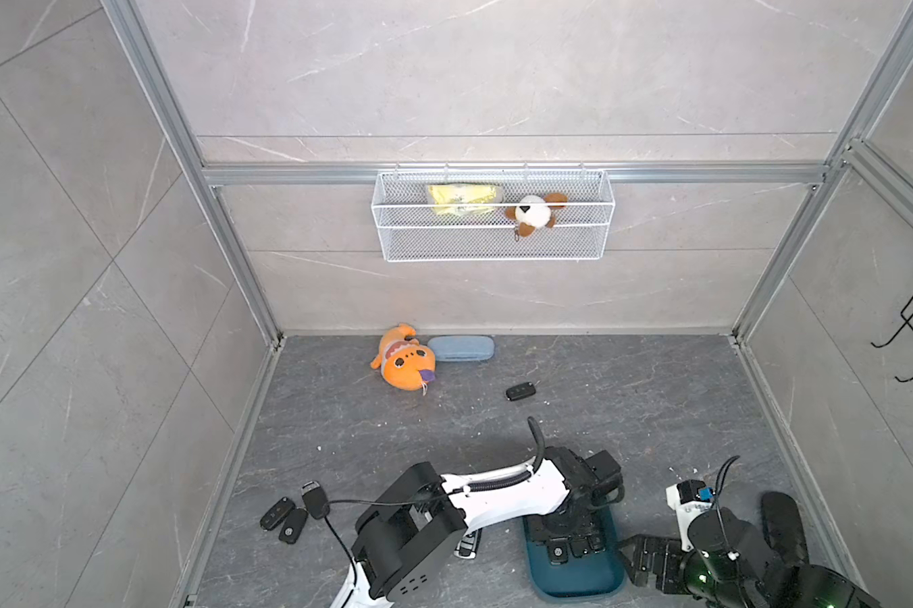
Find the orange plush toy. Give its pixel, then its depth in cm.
(406, 364), 106.4 cm
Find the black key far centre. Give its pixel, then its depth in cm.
(525, 390), 110.5 cm
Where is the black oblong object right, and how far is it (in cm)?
(782, 521), 88.0 cm
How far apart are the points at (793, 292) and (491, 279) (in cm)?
67.3
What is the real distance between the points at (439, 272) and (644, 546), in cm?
75.2
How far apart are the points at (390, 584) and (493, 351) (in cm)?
72.9
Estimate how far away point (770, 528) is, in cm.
88.7
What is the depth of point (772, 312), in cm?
119.1
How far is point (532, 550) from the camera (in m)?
0.874
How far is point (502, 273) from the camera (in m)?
1.141
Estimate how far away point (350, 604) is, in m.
0.568
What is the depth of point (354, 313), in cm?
122.6
